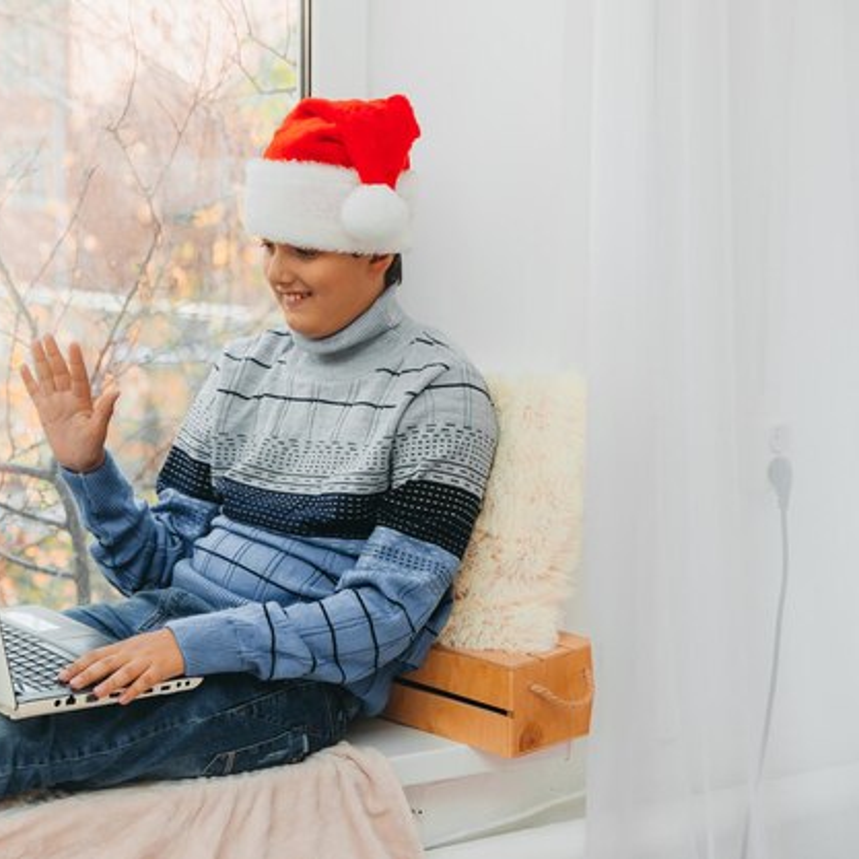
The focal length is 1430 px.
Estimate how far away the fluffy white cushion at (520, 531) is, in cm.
165.3
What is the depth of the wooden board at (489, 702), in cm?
163.6
